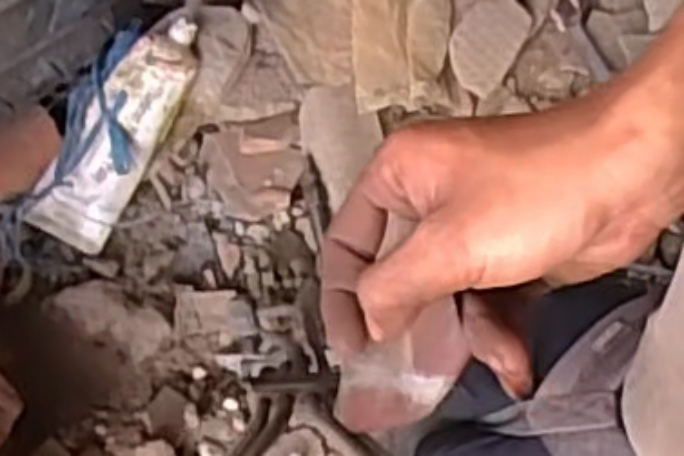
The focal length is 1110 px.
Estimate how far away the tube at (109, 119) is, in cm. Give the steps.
Edge pixels: (184, 11), (66, 249)
Real span ≈ 13.5 cm
Span in the image = √((184 - 66)² + (249 - 11)²) = 266 px
Depth = focal length × real span / span in the image = 1110 × 13.5 / 266 = 56.3 cm
